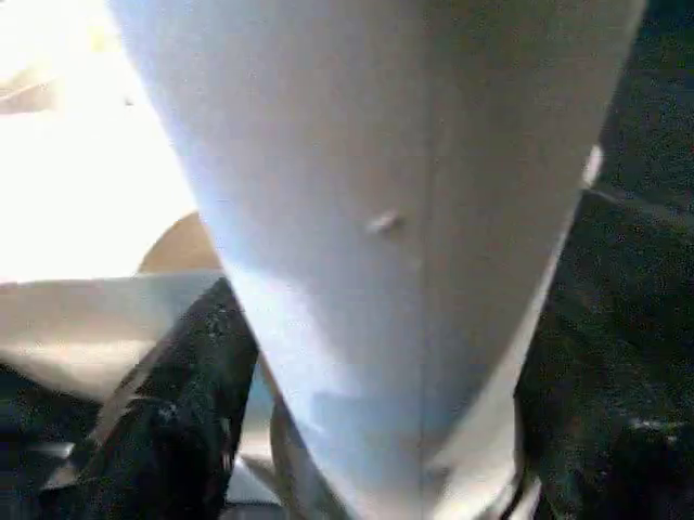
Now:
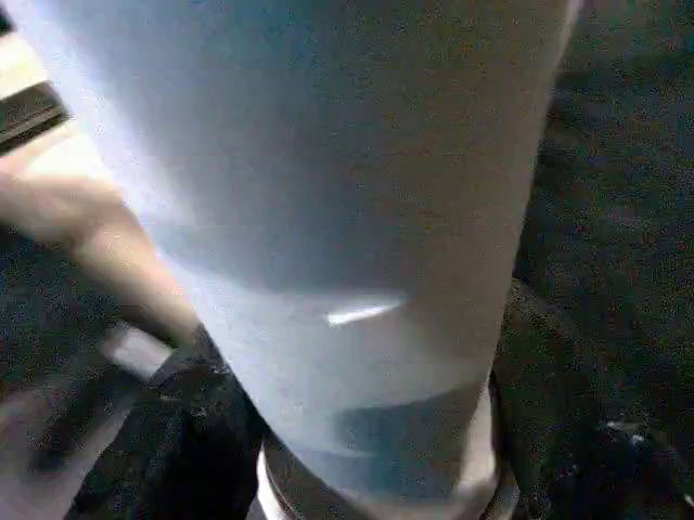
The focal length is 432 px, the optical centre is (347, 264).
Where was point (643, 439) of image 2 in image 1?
on the gripper
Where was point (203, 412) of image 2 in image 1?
on the gripper
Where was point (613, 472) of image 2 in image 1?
on the gripper
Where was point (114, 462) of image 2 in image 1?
on the gripper
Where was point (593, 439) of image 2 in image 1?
on the gripper
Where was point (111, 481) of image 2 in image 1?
on the gripper
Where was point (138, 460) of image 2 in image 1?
on the gripper
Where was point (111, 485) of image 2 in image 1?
on the gripper
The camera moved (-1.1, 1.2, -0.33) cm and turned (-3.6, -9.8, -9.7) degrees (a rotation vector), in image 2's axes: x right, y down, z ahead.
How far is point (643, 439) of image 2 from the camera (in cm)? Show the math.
Same point in image 1: it moves with the camera, so can't triangulate
Depth by eye ≈ 5.8 cm
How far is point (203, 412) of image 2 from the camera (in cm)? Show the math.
Same point in image 1: it moves with the camera, so can't triangulate
Depth by eye ≈ 6.8 cm
